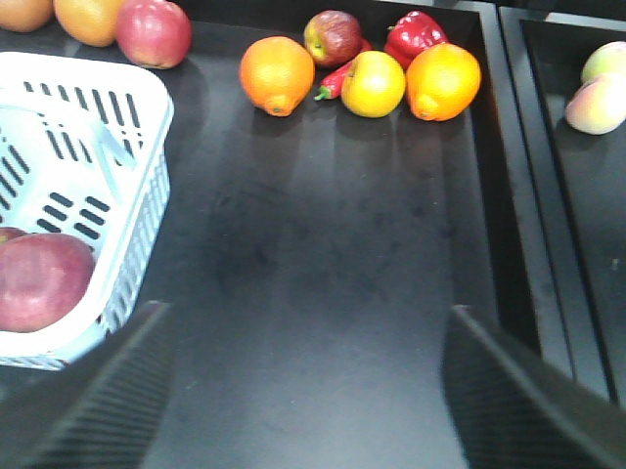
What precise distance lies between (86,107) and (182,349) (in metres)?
0.25

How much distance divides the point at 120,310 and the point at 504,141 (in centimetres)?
43.8

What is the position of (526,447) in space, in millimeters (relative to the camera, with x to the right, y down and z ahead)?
(35, 38, 82)

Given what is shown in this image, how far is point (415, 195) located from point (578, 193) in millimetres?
199

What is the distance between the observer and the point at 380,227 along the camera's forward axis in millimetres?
553

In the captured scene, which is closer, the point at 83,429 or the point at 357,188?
the point at 83,429

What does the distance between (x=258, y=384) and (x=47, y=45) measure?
55.8 cm

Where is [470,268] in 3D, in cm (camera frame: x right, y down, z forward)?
(16.7, 5.6, 53.2)

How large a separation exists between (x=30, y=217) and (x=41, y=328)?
9.13 inches

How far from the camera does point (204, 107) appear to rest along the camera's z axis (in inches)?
25.14

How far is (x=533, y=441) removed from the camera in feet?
0.26

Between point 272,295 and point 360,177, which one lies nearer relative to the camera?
point 272,295

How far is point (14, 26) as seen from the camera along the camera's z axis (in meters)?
0.66

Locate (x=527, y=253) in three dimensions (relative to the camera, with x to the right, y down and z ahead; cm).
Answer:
(20.3, 3.5, 47.5)

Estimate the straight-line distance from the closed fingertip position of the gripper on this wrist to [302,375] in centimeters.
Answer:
35.3

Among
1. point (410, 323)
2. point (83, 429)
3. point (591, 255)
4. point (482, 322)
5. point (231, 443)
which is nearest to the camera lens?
point (83, 429)

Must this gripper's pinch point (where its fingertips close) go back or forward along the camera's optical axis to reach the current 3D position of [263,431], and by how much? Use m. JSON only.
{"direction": "forward", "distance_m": 0.304}

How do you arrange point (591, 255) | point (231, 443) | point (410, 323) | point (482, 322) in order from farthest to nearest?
point (591, 255), point (410, 323), point (231, 443), point (482, 322)

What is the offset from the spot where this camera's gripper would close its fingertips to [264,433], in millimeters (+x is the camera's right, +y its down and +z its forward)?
(-46, 157, 303)

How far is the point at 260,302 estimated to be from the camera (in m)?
0.49

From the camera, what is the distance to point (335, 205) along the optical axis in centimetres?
56.6

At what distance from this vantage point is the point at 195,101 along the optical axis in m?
0.64

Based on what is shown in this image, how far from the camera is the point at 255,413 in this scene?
1.416 ft

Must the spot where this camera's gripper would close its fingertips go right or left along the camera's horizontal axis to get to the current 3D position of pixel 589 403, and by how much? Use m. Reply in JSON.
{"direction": "right", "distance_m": 0.043}

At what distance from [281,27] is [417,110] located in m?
0.26

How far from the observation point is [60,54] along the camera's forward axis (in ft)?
2.19

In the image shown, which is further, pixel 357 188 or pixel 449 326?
pixel 357 188
